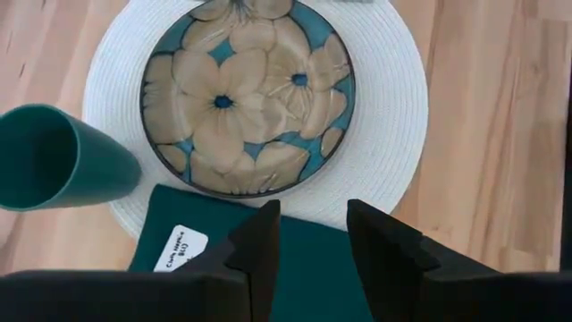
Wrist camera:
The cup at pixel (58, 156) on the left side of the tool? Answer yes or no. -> yes
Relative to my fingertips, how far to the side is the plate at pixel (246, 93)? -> 5.5 centimetres left
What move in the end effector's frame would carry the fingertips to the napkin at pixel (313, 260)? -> 1.3 centimetres right, 12.3 centimetres down and 12.8 centimetres forward
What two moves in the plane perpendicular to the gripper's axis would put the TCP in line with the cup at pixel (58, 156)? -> 22.0 centimetres left and 2.7 centimetres down
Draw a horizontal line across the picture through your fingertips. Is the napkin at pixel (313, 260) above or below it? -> below
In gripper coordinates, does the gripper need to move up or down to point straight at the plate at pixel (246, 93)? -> up
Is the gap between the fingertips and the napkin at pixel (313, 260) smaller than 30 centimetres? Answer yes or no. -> yes
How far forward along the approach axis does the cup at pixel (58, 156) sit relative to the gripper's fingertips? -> about 15.0 centimetres
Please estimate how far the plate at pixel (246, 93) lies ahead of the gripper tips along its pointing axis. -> about 21.0 centimetres
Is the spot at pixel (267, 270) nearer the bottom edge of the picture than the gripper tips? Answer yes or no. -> yes
